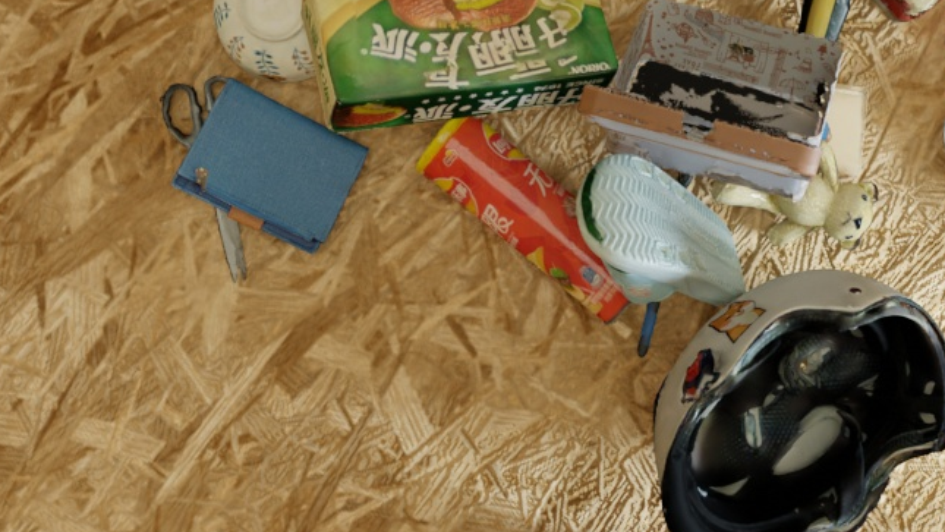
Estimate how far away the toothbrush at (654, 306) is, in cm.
119.3
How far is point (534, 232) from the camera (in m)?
1.115
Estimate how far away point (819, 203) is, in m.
1.140
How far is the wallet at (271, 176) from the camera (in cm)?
113.3
